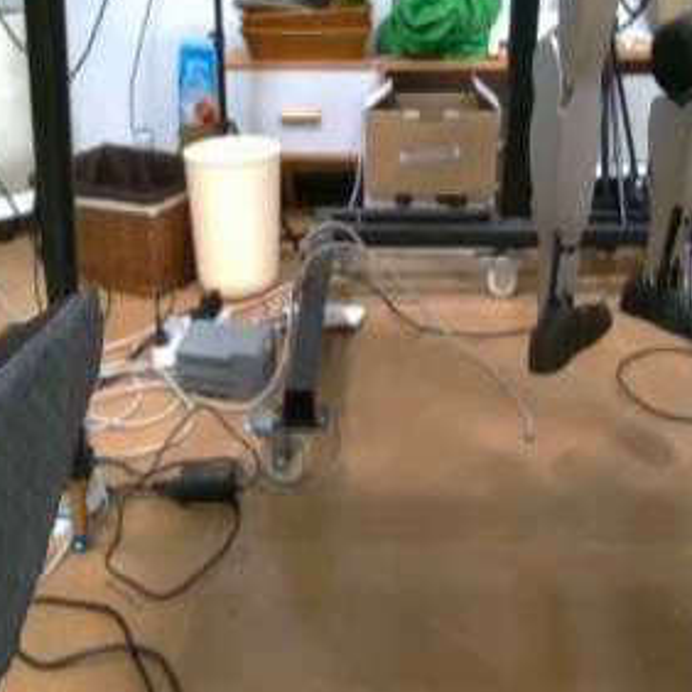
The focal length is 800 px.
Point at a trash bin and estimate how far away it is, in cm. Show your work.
Pixel: (231, 170)
Edge pixels: (192, 217), (278, 217)
Size in the image = 278 - 192 = 86 px
True size ~ 21.2 cm
Depth = focal length * true size / size in the image = 800 * 21.2 / 86 = 197.2 cm
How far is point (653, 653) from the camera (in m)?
1.028
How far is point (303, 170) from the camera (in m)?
2.454
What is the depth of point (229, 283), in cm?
198.1
